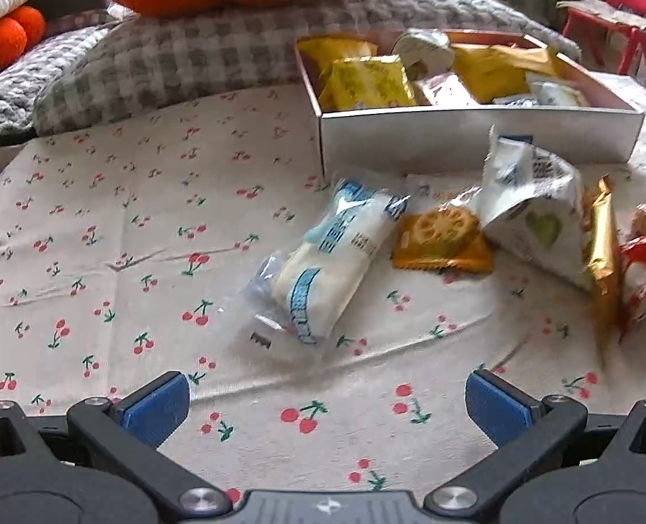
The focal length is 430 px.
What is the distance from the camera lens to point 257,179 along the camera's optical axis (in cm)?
28.2

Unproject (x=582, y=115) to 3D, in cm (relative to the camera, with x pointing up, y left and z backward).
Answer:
(10.3, -17.9, -24.4)

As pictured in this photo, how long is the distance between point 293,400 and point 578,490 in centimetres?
12.7

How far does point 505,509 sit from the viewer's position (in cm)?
5.3

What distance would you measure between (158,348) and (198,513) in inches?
5.75

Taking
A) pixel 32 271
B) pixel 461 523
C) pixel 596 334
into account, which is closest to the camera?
pixel 461 523

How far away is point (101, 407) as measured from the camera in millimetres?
89

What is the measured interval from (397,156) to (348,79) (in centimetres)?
7.4

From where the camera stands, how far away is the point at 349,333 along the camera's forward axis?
0.19m

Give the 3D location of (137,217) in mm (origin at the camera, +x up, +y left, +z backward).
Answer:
(30, 123, -264)

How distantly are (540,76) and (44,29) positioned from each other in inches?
31.63

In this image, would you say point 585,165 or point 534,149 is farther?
point 585,165

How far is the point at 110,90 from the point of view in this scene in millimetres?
361

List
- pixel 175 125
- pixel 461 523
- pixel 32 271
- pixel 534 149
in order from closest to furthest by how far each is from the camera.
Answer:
pixel 461 523 → pixel 534 149 → pixel 32 271 → pixel 175 125

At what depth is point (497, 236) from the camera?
0.21m

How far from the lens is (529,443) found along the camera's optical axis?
7.2cm

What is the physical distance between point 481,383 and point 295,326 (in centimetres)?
8.3

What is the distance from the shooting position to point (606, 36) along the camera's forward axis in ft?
4.70

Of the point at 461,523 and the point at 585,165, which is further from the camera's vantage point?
the point at 585,165

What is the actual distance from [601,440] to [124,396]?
0.18 m

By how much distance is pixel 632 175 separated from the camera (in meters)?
0.26

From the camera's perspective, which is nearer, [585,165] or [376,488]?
[376,488]

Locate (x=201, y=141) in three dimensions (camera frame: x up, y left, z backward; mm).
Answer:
(97, 98, -325)
